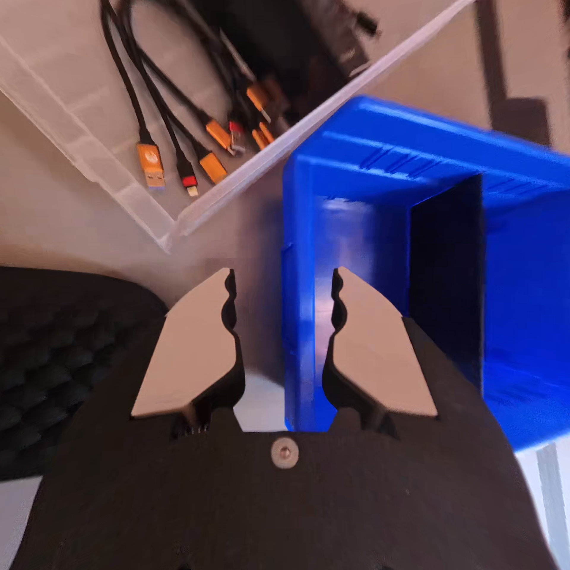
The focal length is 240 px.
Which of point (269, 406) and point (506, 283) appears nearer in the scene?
point (269, 406)

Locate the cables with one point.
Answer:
(152, 91)

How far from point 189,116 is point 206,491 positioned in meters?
0.23

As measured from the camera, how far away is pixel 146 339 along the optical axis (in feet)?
0.27

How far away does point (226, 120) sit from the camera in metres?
0.20

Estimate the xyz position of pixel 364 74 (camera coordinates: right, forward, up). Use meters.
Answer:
(0.042, 0.127, 0.112)

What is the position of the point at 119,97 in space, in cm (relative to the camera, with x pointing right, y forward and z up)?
(-12.0, 17.4, 13.6)

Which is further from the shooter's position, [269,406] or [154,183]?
[269,406]

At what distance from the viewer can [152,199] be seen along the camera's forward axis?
14.0 cm

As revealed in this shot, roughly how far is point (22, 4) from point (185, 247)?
0.18 meters

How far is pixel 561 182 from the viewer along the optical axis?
214 mm

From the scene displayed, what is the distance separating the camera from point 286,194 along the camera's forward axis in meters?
0.18

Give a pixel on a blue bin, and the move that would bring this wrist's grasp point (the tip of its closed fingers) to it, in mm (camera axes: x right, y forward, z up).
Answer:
(385,139), offset (63, 5, 83)

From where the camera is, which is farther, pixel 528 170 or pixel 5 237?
pixel 528 170

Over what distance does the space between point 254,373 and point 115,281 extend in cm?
12.8

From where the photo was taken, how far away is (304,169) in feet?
0.54

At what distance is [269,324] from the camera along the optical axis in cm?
21.2

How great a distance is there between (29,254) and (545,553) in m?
0.25

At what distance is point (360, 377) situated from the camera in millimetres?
69

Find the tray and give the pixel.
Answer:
(308, 46)
